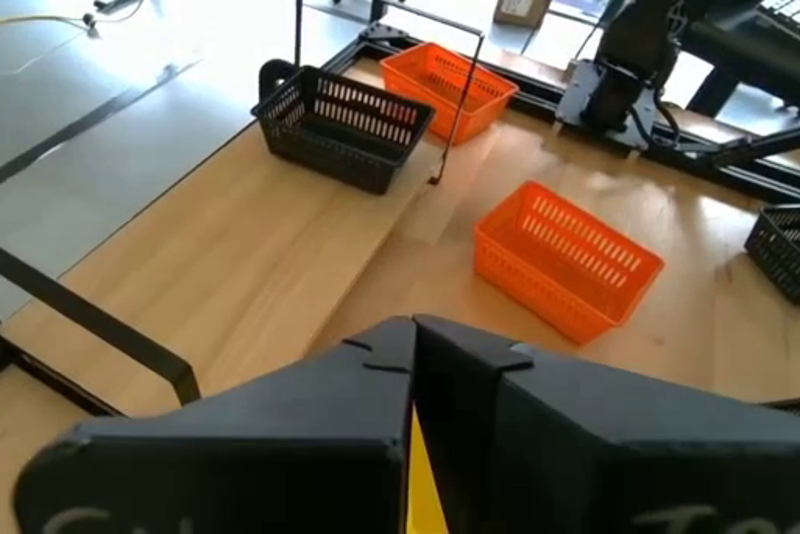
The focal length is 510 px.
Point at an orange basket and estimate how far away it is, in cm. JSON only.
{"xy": [551, 255], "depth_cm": 54.0}
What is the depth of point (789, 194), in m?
0.636
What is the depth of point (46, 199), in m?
1.625
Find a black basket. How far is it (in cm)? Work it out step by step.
Pixel: (343, 128)
Endpoints: (263, 101), (410, 152)
Span in the image = sqrt((410 - 263)^2 + (152 - 101)^2) = 156 px
Actual span ≈ 16.5 cm
Depth = focal length * actual span / span in the image = 510 * 16.5 / 156 = 53.9 cm
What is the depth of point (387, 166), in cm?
47.7
